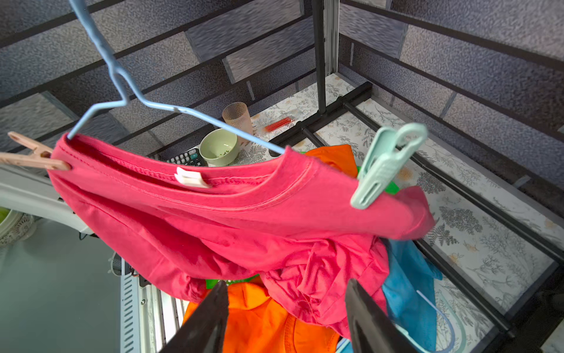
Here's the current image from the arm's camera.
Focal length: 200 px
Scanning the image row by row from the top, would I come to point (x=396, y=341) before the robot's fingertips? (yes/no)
no
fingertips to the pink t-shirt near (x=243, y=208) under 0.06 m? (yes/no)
no
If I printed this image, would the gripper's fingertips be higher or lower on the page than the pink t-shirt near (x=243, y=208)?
lower
